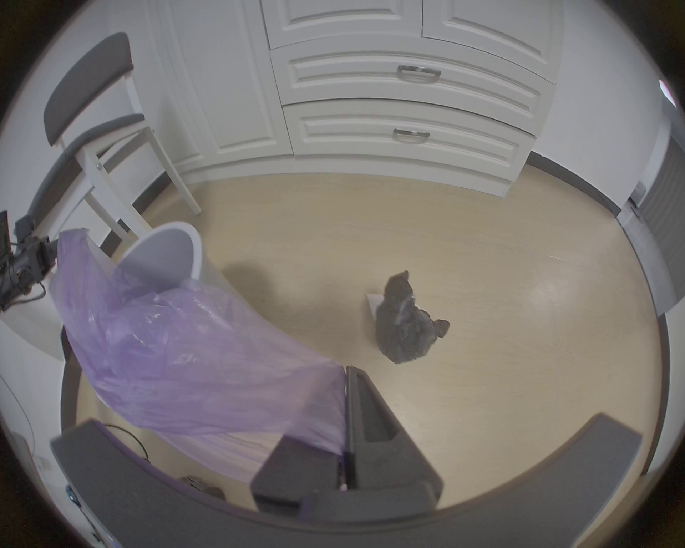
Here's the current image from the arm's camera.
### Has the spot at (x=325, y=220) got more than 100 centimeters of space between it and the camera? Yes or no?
No.

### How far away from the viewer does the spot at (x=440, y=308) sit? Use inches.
About 13.7 inches.

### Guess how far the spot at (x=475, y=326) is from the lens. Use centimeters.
About 31.9 centimeters.

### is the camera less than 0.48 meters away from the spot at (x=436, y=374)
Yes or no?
Yes.

